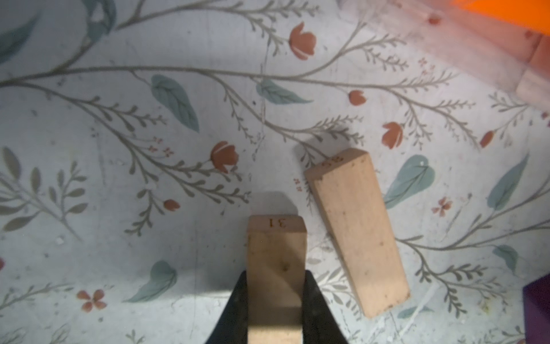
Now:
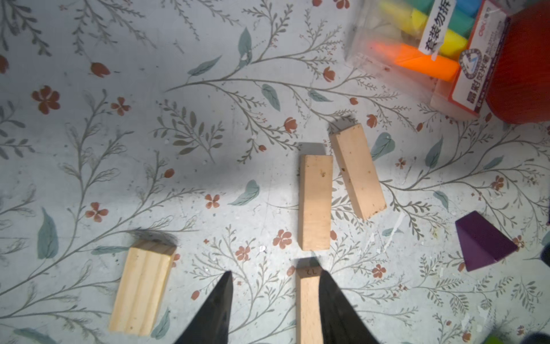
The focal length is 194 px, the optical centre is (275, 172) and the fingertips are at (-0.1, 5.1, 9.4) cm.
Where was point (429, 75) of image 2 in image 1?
[526, 28]
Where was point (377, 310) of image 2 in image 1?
out of view
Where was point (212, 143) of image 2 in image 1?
[66, 206]
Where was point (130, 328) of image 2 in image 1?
out of view
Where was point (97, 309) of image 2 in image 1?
out of view
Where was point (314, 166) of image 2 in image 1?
[267, 254]
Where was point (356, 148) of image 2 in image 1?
[355, 205]
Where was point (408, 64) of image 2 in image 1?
[484, 4]
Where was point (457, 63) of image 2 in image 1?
out of view
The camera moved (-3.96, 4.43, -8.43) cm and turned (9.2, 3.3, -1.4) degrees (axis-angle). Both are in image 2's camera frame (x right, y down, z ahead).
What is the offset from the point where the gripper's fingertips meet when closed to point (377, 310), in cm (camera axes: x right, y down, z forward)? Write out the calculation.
Same point in image 1: out of view, so can't triangulate
Depth: about 19.6 cm
Right of the camera: about 10.3 cm
Down from the camera: about 13.1 cm
Offset = (right, down, depth) - fingertips = (10.3, 13.1, 19.6) - (-0.1, 5.1, 9.4) = (10.4, 8.0, 10.2) cm
Would the fingertips close on that exact spot? no
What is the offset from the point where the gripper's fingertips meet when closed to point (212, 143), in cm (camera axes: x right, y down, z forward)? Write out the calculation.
Same point in image 1: (66, 206)
Lens distortion: small
Corrected for the turn = (66, 206) rotated by (-9.2, -3.3, 1.4) degrees = (29, 237)
Disparity in x = 29 - 212 = -183 px
Pixels from centre = 29 - 275 = -246 px
Depth = (focal length * move right - pixels from centre * move ahead) / disparity = (194 * (-3.96) - (-246) * (-8.43)) / (-183) = (-768.24 - 2073.78) / (-183) = -2842.02 / (-183) = 15.5 cm
Right of the camera: about -5.1 cm
Down from the camera: about -2.1 cm
Offset = (right, down, depth) - fingertips = (-5.1, -2.1, 15.5) - (-0.1, 5.1, 9.4) = (-5.0, -7.2, 6.1) cm
Would the fingertips close on that exact spot? no
